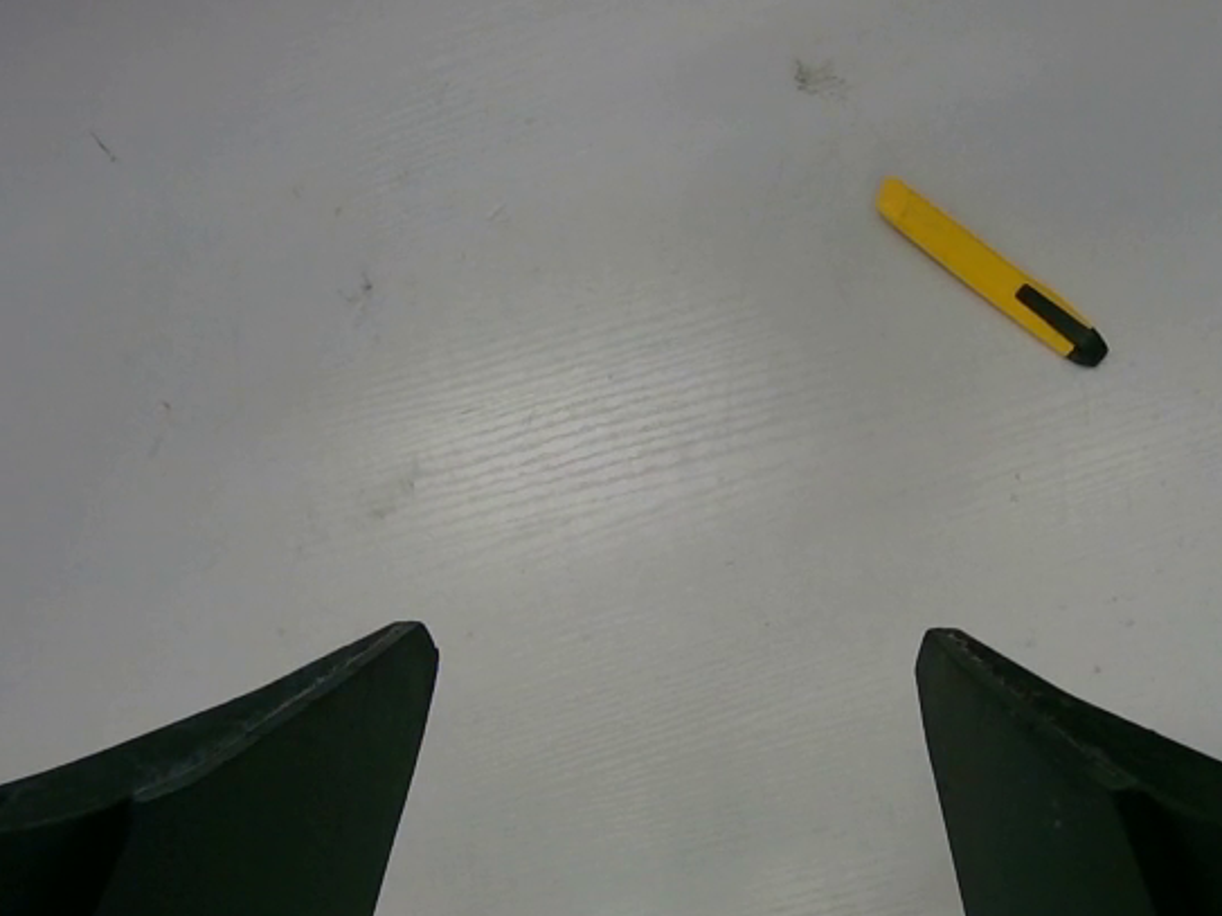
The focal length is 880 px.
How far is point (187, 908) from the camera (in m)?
0.082
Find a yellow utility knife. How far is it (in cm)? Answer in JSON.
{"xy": [991, 273], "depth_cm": 31.7}
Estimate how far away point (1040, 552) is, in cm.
31.5
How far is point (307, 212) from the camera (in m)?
0.350
